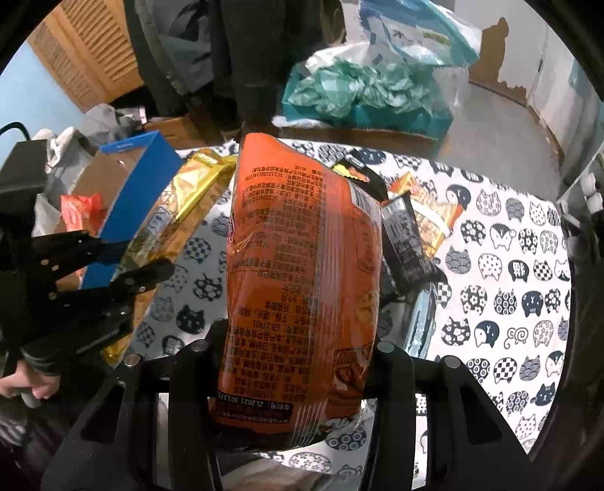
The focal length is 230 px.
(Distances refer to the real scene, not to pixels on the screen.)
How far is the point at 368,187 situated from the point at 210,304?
234 mm

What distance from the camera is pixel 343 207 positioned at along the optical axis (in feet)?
0.291

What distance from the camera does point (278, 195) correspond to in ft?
0.276

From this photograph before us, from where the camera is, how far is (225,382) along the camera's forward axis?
0.063m

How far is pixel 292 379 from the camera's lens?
0.215ft

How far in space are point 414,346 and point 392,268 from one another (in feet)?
0.275

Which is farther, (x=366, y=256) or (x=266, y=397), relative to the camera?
(x=366, y=256)

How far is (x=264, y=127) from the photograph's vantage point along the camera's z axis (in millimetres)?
464

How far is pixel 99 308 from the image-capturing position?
4.09 inches

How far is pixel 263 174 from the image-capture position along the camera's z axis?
0.088m

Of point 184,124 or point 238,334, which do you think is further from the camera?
point 184,124

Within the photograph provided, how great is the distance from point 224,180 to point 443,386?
18.9 cm

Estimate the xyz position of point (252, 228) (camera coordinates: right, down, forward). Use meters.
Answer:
(-0.014, -0.005, 0.080)

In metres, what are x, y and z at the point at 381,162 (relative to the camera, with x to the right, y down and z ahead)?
(0.121, -0.110, 0.286)

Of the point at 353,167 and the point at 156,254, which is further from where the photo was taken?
the point at 353,167

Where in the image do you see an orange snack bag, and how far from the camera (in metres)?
(302, 264), 0.077 metres

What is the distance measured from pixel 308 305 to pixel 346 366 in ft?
0.087

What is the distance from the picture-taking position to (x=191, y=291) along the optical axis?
0.277 m
